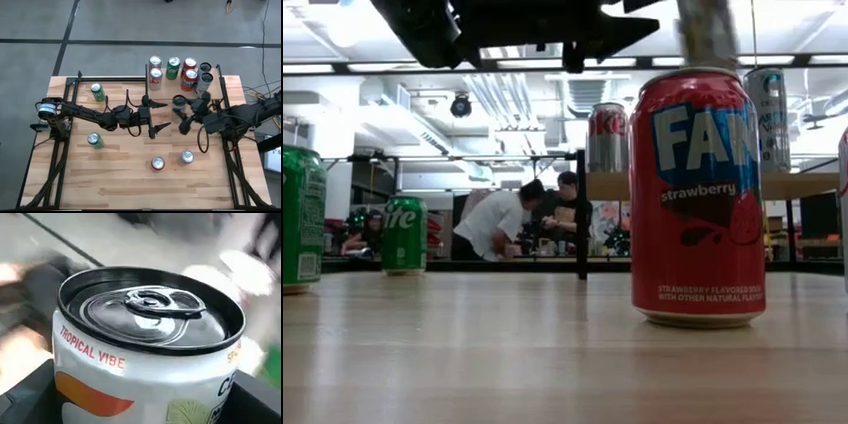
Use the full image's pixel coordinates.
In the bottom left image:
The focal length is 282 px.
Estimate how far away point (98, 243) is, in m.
3.052
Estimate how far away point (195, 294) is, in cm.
9.4
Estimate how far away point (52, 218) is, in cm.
352.6
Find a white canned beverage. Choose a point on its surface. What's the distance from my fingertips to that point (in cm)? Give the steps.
Where the fingertips would meet: pixel (142, 373), depth ≈ 10.9 cm
White canned beverage: pixel (142, 371), depth ≈ 6.4 cm
Forward = object depth − fingertip depth = 6.4 − 10.9 = -4.5 cm
Right of the fingertips ≈ -0.4 cm
Down from the fingertips ≈ -0.8 cm
Total distance = √(forward² + right² + down²) = √((-4.5)² + (-0.4)² + (-0.8)²) = 4.6 cm
